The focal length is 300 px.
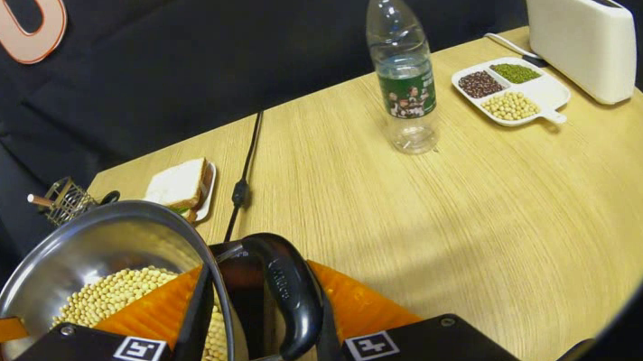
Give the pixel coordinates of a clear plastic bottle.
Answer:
[401,66]

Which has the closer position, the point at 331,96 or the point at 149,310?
the point at 149,310

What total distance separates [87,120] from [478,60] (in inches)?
34.53

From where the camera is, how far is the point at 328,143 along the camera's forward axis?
43.0 centimetres

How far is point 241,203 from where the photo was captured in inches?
14.34

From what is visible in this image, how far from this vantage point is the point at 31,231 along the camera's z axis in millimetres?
536

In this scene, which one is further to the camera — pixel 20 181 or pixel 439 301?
pixel 20 181

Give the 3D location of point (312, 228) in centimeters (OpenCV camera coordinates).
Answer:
(-0.9, 6.2, 32.6)

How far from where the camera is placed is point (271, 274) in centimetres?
11.9

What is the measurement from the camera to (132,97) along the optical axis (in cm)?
51.3

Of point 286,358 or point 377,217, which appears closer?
point 286,358

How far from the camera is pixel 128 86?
48.9 cm

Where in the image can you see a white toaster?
[579, 39]

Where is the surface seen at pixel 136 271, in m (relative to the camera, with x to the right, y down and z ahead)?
(-0.151, 0.097, 0.203)

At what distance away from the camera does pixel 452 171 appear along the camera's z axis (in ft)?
1.038

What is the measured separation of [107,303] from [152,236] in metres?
0.086

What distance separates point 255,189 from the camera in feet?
1.322

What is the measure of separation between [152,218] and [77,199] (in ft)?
1.318

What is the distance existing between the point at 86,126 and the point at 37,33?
0.306 m
